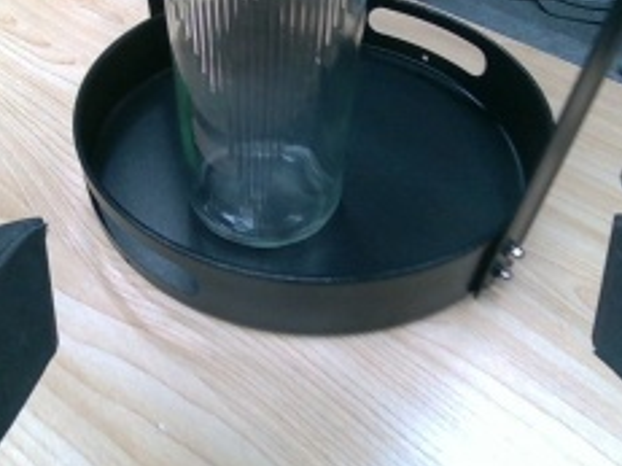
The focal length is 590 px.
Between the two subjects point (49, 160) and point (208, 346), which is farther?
point (49, 160)

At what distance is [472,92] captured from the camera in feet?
1.268

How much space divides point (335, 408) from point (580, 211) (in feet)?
0.604

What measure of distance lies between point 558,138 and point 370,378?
123mm

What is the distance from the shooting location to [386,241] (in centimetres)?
30.6

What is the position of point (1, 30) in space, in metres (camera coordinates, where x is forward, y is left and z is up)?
(0.410, 0.231, 0.150)

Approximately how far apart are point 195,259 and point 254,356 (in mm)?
53

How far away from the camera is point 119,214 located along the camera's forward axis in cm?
25.2

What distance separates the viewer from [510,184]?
1.106 ft

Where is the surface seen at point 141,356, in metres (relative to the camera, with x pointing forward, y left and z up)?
(0.254, 0.074, -0.054)

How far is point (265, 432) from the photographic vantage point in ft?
0.781

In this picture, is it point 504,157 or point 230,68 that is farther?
point 504,157

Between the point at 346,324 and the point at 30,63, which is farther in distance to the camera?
the point at 30,63

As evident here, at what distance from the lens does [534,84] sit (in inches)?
13.22

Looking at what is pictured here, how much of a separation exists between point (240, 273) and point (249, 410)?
57 mm

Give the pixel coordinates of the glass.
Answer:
(267, 47)

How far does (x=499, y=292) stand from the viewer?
0.960ft

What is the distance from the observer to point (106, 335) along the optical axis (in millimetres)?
259
